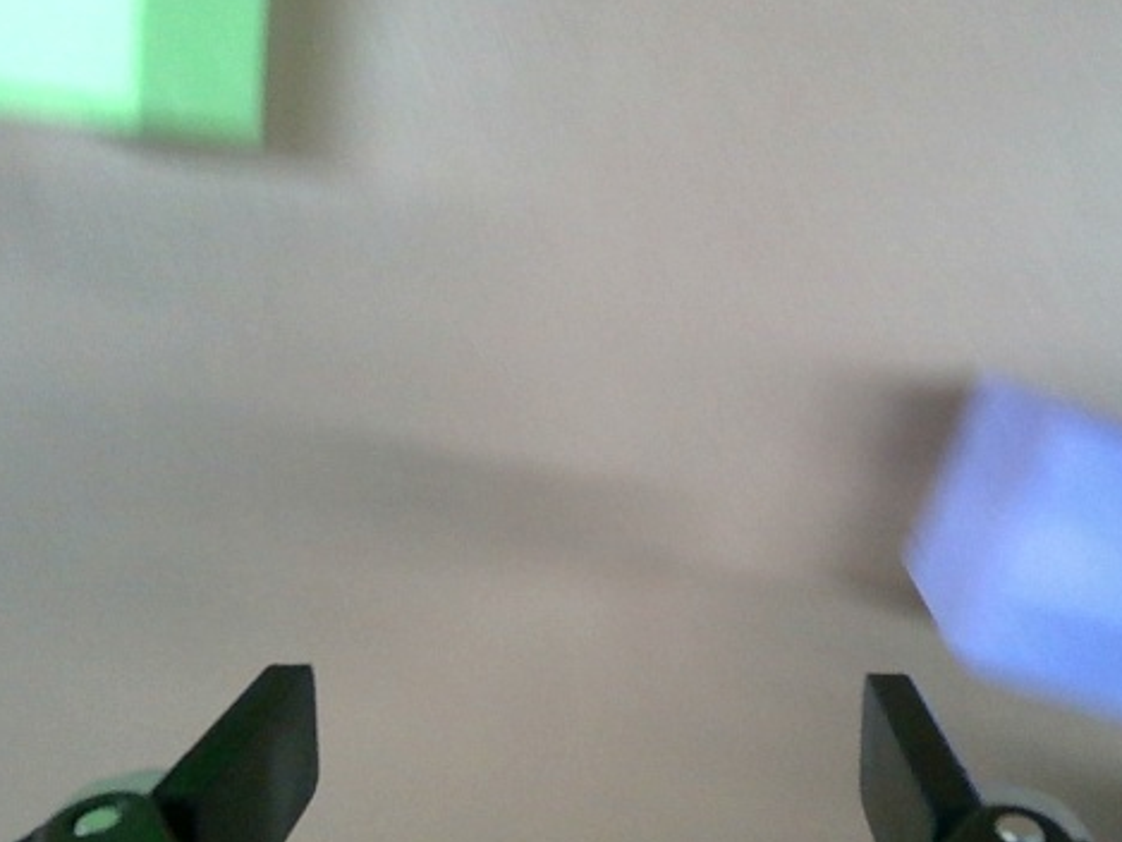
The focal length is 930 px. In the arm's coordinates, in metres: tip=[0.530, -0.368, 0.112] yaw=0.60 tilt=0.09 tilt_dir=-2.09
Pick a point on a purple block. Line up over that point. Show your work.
Purple block: pixel (1108, 560)
Going straight down, the gripper lands at: (644, 527)
Gap right in the image: about 0.111 m
Gap up in the image: about 0.010 m (measured in the arm's xy plane; from this camera angle, the point appears below the landing spot)
Image right, in the arm's axes = (cos(yaw), sin(yaw)) = (cos(0.60), sin(0.60)) = (0.825, 0.565)
Image up, in the arm's axes = (-sin(yaw), cos(yaw)) = (-0.565, 0.825)
Move = gap right * image right + gap up * image up = 0.111 * (0.825, 0.565) + 0.010 * (-0.565, 0.825) = (0.086, 0.071) m
New position = tip + move = (0.530, -0.368) + (0.086, 0.071) = (0.616, -0.297) m
Distance to move = sqrt(0.086^2 + 0.071^2) = 0.112 m
Lined up already (within 0.02 m)? 0.112 >= 0.02, so no
